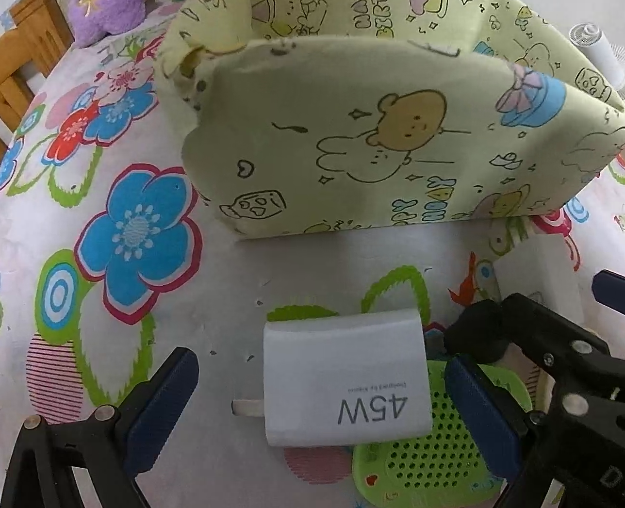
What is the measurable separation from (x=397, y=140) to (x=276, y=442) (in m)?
0.103

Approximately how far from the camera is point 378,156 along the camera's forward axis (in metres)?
0.086

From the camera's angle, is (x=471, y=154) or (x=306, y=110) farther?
(x=471, y=154)

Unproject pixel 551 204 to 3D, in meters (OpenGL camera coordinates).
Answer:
(0.137, 0.031, -0.130)

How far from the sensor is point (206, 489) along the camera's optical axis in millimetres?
98

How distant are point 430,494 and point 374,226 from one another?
130mm

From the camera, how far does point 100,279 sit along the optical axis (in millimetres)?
134

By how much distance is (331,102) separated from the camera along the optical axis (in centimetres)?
6.3

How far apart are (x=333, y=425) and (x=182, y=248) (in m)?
0.109

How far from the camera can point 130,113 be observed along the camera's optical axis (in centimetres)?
18.1

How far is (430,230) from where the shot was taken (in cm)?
14.7

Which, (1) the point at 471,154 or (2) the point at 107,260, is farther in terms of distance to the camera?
(2) the point at 107,260

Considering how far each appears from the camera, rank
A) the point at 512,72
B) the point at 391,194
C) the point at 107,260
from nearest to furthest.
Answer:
the point at 512,72
the point at 391,194
the point at 107,260

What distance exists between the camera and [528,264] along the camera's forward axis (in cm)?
11.0

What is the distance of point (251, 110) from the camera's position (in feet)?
0.203

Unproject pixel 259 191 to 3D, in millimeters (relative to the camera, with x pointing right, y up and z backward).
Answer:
(-18, 21, -97)

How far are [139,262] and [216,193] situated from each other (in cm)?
7.8

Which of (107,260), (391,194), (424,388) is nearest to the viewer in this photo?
(424,388)

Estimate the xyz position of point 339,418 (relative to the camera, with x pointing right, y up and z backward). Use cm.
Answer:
(0.9, -5.2, -8.5)

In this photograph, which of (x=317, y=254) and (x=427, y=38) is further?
(x=427, y=38)

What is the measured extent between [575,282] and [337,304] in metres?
0.118

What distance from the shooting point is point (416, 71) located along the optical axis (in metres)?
0.055

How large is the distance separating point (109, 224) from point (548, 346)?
0.709 feet
